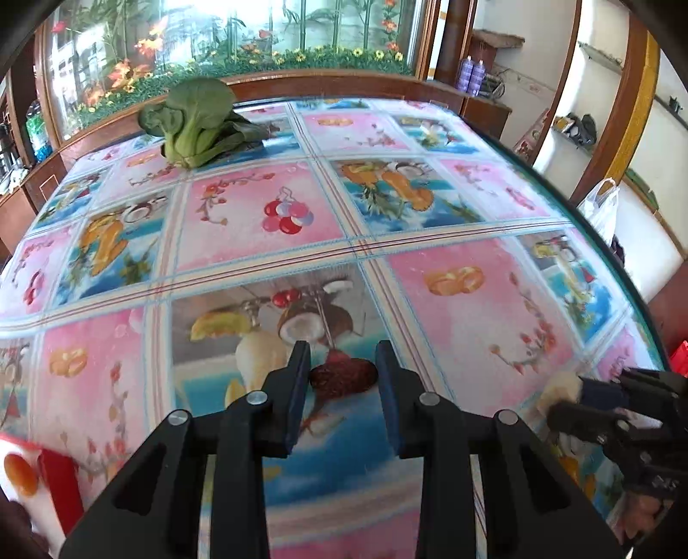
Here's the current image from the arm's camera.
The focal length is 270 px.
camera-to-point at column 262, row 281 distance	15.8 cm.
the point at column 531, row 167 ↔ the point at column 420, row 206 distance	30.4 cm.
closer to viewer the point at column 443, row 493 vs the point at column 510, row 318	The point at column 443, row 493.
